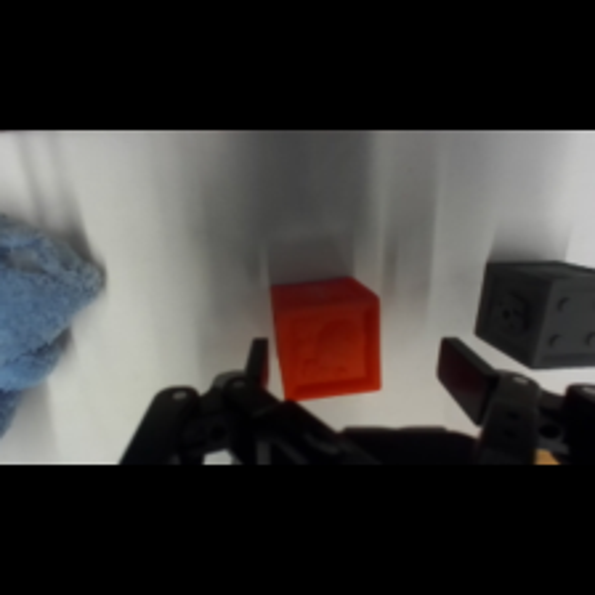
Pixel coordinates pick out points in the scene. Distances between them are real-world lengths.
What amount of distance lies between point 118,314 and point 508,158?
0.27 metres

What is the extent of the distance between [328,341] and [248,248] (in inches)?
3.10

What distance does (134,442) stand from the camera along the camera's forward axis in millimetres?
85

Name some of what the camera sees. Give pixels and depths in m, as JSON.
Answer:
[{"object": "red cube", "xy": [325, 338], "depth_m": 0.173}]

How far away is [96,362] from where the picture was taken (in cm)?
21.2

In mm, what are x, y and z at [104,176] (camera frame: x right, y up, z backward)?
(-111, 70, -186)

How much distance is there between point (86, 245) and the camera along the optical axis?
0.19 meters

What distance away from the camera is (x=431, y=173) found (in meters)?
0.20

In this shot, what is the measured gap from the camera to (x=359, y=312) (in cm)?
17.0

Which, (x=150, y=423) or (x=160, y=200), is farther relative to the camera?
(x=160, y=200)

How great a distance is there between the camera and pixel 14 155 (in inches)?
7.04

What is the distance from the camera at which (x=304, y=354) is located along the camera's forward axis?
17.3 centimetres

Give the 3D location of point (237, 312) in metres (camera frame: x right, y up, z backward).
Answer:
(-0.040, -0.010, -0.213)

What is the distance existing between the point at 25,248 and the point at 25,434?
0.14 metres

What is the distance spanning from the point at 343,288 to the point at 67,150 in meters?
0.18

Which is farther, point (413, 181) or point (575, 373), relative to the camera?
point (575, 373)

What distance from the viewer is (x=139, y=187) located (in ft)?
0.62

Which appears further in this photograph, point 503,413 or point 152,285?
point 152,285
